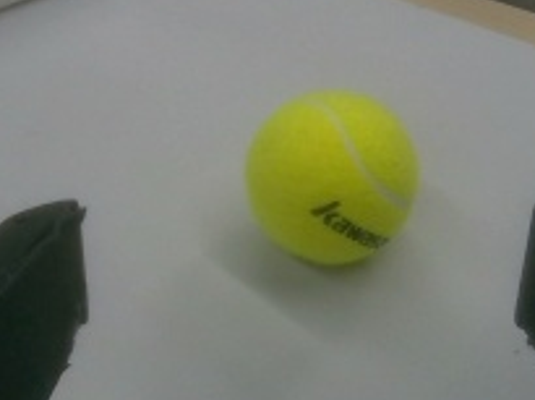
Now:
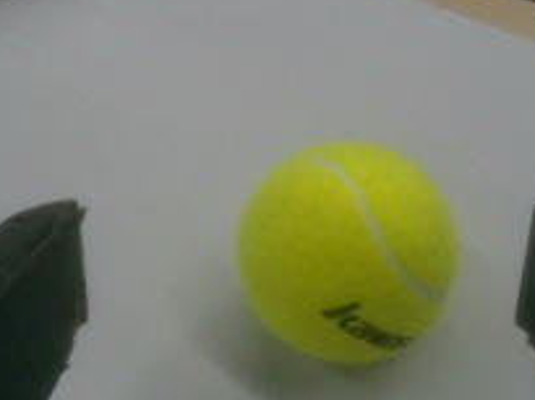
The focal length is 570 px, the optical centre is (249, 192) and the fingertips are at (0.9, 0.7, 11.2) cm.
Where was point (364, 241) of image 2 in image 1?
[341, 153]
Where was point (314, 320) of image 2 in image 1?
[304, 218]
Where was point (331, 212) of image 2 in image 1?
[316, 132]
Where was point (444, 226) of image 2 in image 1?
[405, 147]
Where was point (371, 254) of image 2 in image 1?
[347, 163]
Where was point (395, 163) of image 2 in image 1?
[368, 101]
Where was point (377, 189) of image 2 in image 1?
[352, 117]
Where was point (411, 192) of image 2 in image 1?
[379, 119]
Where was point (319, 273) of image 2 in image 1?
[307, 179]
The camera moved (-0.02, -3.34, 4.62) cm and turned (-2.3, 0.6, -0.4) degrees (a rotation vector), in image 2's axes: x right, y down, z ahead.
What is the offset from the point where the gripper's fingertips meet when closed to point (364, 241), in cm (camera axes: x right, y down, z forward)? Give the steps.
Match in image 1: (341, 153)
Lens distortion: small
With the camera's turn undone = (341, 153) rotated by (2.3, -0.6, 0.4) degrees = (336, 131)
Disparity in y = 131 - 241 = -110 px
Pixels from centre = 131 - 192 = -61 px
Depth = (focal length * move down - pixels from centre * move ahead) / disparity = (570 * (-3.34) - (-61) * 4.62) / (-110) = (-1903.8 - (-281.82)) / (-110) = -1621.98 / (-110) = 14.7 cm
Right of the camera = (x - centre x) * depth / focal length = (364 - 249) * 14.7 / 570 = 3.0 cm
Down from the camera = (y - centre y) * depth / focal length = (241 - 192) * 14.7 / 570 = 1.3 cm
From the fingertips = (right, down, depth) - fingertips = (3.0, 1.3, 14.7) - (0.9, 0.7, 11.2) = (2.1, 0.6, 3.5) cm
Between the fingers? no
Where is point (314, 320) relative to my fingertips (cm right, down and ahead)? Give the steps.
Match in image 1: (304, 218)
Lens distortion: small
With the camera's turn undone = (304, 218) rotated by (2.3, -0.6, 0.4) degrees = (298, 195)
Disparity in y = 195 - 320 = -125 px
Pixels from centre = 195 - 192 = 3 px
Depth = (focal length * move down - pixels from centre * move ahead) / disparity = (570 * (-3.34) - 3 * 4.62) / (-125) = (-1903.8 - 13.86) / (-125) = -1917.66 / (-125) = 15.3 cm
Right of the camera = (x - centre x) * depth / focal length = (314 - 249) * 15.3 / 570 = 1.7 cm
Down from the camera = (y - centre y) * depth / focal length = (320 - 192) * 15.3 / 570 = 3.4 cm
From the fingertips = (right, down, depth) - fingertips = (1.7, 3.4, 15.3) - (0.9, 0.7, 11.2) = (0.8, 2.7, 4.1) cm
Between the fingers? no
